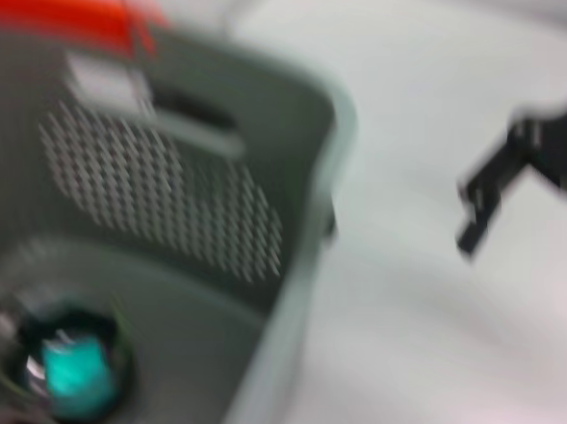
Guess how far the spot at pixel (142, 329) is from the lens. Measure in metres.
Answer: 0.397 m from the camera.
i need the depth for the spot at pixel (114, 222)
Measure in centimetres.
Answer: Maybe 40.6 cm.
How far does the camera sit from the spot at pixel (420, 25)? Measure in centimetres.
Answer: Depth: 69.7 cm.
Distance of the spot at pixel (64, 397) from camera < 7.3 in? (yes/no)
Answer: no
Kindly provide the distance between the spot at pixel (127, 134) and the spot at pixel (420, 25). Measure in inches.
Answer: Looks like 18.2 in.
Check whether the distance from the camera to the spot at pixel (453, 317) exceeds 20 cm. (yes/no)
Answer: yes
